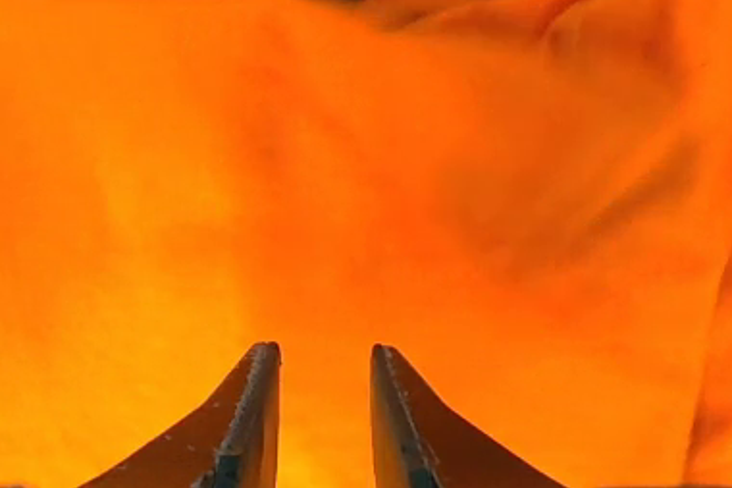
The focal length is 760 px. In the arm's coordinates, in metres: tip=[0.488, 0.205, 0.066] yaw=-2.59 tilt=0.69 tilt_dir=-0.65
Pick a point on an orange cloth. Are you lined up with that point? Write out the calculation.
Orange cloth: at (596, 155)
Spot straight below the gripper: (353, 327)
Offset right in the picture: about 0.050 m
Offset up in the picture: about 0.040 m
Picture right, in the arm's axes = (cos(yaw), sin(yaw)) = (cos(-2.59), sin(-2.59)) = (-0.852, -0.524)
Picture up, in the arm's axes = (-sin(yaw), cos(yaw)) = (0.524, -0.852)
Move = offset right * picture right + offset up * picture up = 0.050 * (-0.852, -0.524) + 0.040 * (0.524, -0.852) = (-0.022, -0.060) m
Goal = tip + move = (0.488, 0.205) + (-0.022, -0.060) = (0.466, 0.145) m
Length of the move = sqrt((-0.022)^2 + (-0.060)^2) = 0.064 m
Lined up (within 0.02 m)? 0.064 >= 0.02, so no
